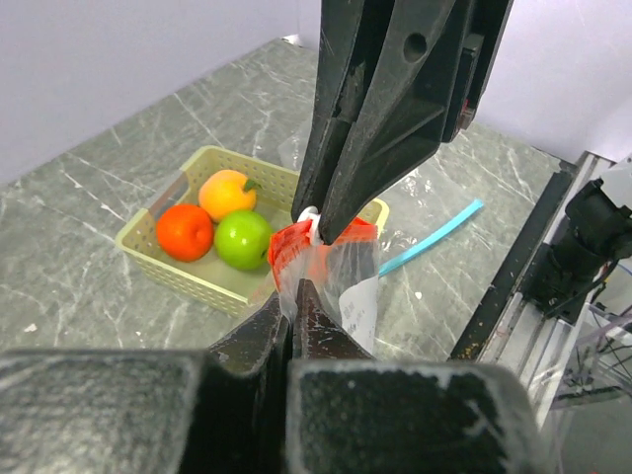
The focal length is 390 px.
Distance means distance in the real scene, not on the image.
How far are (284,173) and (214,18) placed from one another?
0.453 meters

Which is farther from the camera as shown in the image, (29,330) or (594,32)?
(594,32)

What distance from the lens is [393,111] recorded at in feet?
0.472

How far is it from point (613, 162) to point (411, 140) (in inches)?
29.61

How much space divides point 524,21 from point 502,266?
431 millimetres

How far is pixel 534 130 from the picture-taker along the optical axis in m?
0.763

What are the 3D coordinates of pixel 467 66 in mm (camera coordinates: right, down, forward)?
(63, -71, 158)

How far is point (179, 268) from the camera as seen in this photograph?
1.765 ft

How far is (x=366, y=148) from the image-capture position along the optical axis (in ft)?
0.488

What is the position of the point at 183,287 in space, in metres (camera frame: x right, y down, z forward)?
(-0.168, 0.061, 0.493)

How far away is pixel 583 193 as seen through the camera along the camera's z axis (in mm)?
470

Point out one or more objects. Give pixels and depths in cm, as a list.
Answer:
- orange fruit [226, 192]: 53.3 cm
- pale basket [178, 272]: 44.3 cm
- green fruit [243, 239]: 49.5 cm
- red-orange fruit [185, 231]: 50.2 cm

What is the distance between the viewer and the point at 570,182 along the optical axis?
69.0 cm

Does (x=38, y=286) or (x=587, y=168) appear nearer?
(x=38, y=286)

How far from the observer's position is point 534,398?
1.473 feet

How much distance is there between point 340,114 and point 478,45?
0.062 metres

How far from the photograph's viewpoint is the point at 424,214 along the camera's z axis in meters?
0.619

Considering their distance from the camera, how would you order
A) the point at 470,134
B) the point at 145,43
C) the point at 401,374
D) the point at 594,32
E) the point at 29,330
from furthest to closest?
the point at 470,134 > the point at 145,43 > the point at 594,32 > the point at 29,330 > the point at 401,374
